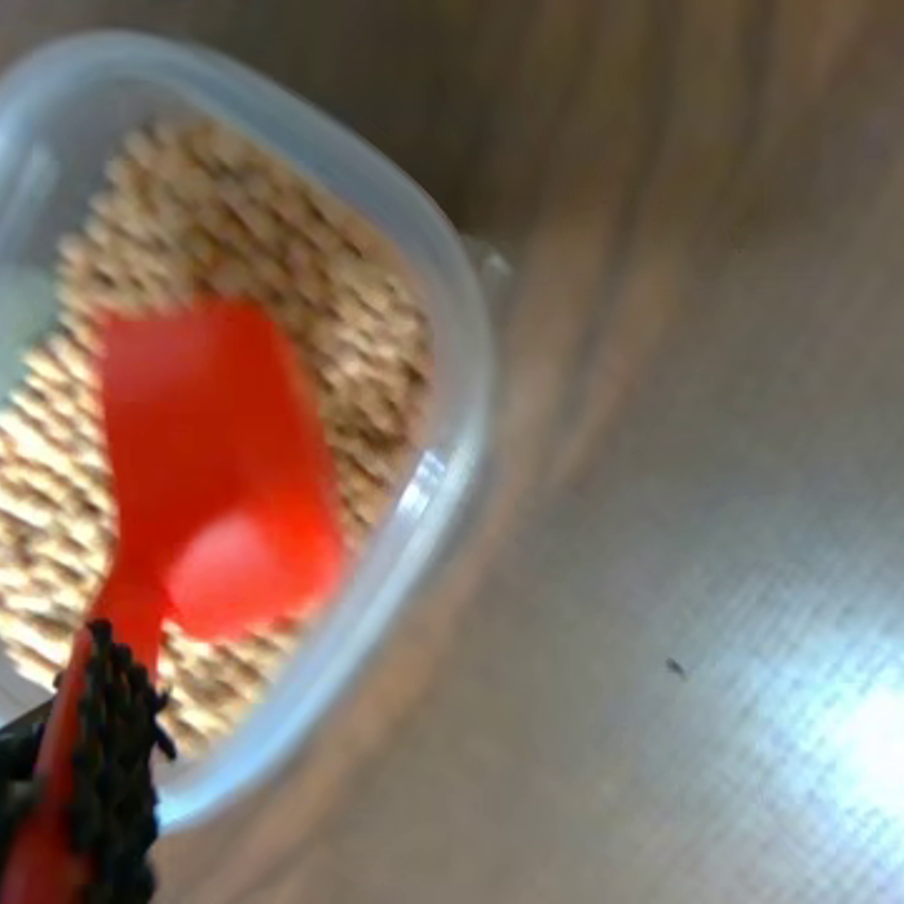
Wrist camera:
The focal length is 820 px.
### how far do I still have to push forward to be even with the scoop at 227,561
Still 60 millimetres.

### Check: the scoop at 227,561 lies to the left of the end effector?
yes

